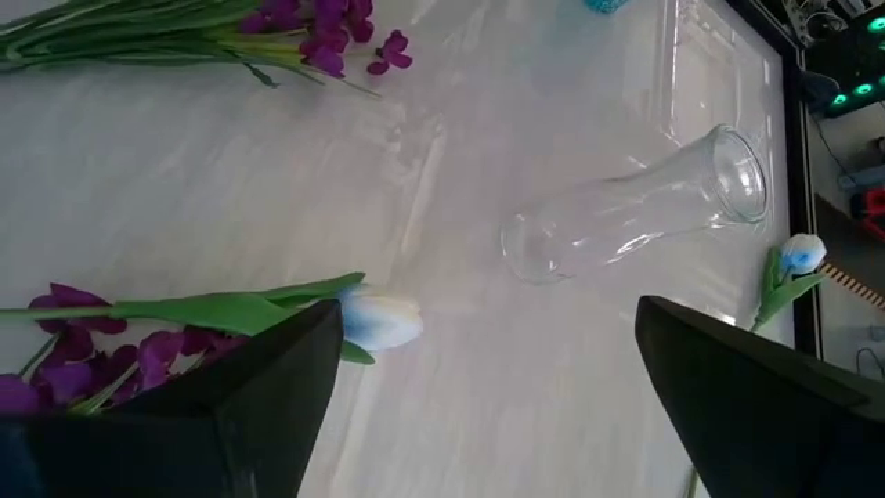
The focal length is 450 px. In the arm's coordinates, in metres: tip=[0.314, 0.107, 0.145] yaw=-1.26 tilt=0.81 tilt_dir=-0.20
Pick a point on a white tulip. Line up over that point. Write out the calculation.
White tulip: pixel (376, 321)
Where the gripper would land: (349, 359)
Gap right in the image: about 0.013 m
Gap up in the image: about 0.019 m
Image right, in the arm's axes = (cos(yaw), sin(yaw)) = (cos(-1.26), sin(-1.26)) = (0.306, -0.952)
Image up, in the arm's axes = (-sin(yaw), cos(yaw)) = (0.952, 0.306)
Move = gap right * image right + gap up * image up = 0.013 * (0.306, -0.952) + 0.019 * (0.952, 0.306) = (0.022, -0.007) m
Target = tip + move = (0.314, 0.107) + (0.022, -0.007) = (0.336, 0.100) m
Distance to move = sqrt(0.022^2 + (-0.007)^2) = 0.023 m
Lined up already (within 0.02 m)? 0.023 >= 0.02, so no
